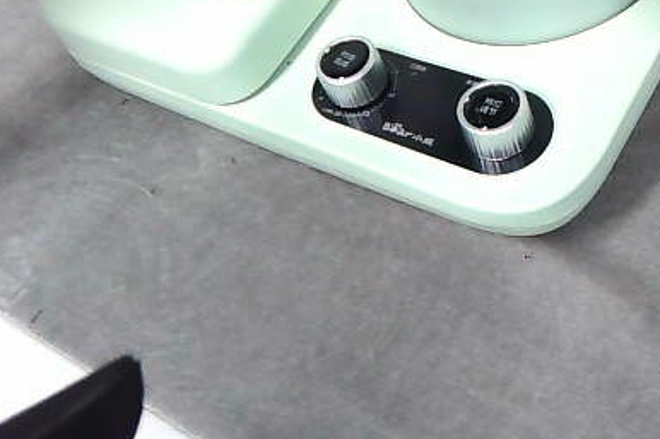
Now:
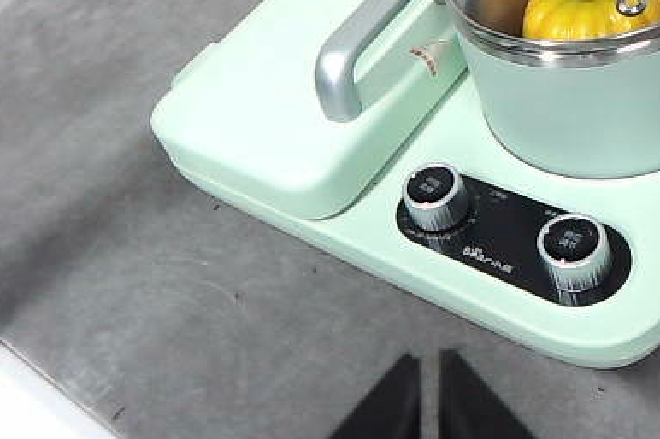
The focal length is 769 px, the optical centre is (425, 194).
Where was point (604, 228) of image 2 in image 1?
[524, 93]
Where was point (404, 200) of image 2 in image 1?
[319, 78]
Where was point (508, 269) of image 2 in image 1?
[429, 141]
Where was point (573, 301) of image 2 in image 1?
[496, 169]
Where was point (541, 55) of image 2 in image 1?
out of view
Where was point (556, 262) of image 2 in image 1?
[477, 130]
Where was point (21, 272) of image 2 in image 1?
out of view
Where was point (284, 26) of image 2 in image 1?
out of view
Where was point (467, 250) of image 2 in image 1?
[387, 125]
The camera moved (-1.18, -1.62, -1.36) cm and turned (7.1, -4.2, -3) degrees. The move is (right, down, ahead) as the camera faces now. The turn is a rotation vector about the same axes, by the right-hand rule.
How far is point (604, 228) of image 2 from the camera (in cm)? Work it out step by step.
In image 1: (524, 93)
Lens distortion: small
Without the rotation = (524, 93) rotated by (-7.1, 4.2, 3) degrees = (584, 195)
Parallax in y = 195 − 228 = -33 px
Pixels from centre = 195 − 194 = 1 px
Depth = (focal length × move down − pixels from centre × move ahead) / parallax = (769 × (-1.62) − 1 × (-1.36)) / (-33) = (-1245.78 − (-1.36)) / (-33) = -1244.42 / (-33) = 37.7 cm
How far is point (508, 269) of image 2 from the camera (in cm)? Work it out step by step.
In image 1: (429, 141)
Lens distortion: small
Without the rotation = (429, 141) rotated by (-7.1, 4.2, 3) degrees = (486, 238)
Parallax in y = 238 − 269 = -31 px
Pixels from centre = 238 − 194 = 44 px
Depth = (focal length × move down − pixels from centre × move ahead) / parallax = (769 × (-1.62) − 44 × (-1.36)) / (-31) = (-1245.78 − (-59.84)) / (-31) = -1185.94 / (-31) = 38.3 cm
